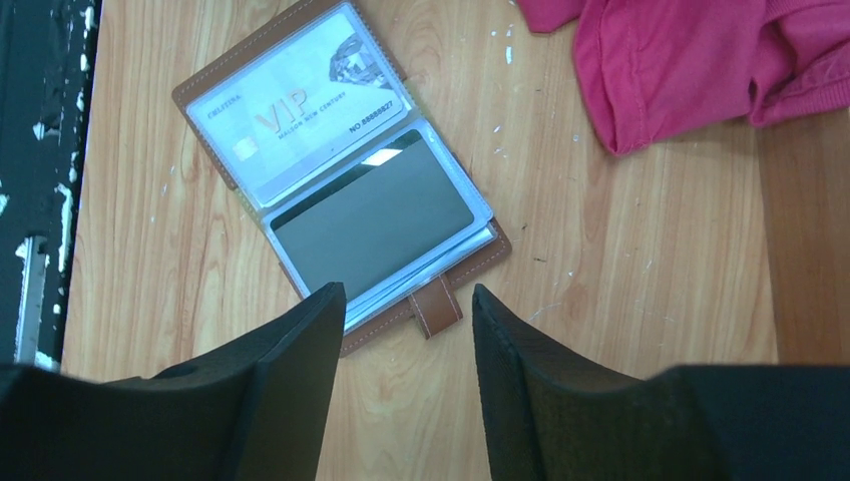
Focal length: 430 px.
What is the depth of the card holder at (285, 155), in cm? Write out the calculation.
Actual size ≈ 17.0 cm
Edge pixels: (253, 34), (445, 327)
Size in the image = √((445 - 253)² + (327 - 34)²) = 350 px
Distance from the camera = focal length · actual size / size in the image = 430 · 17.0 / 350 = 20.9 cm
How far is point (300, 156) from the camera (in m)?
0.209
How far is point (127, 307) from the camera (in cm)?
22.3
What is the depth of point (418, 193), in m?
0.206
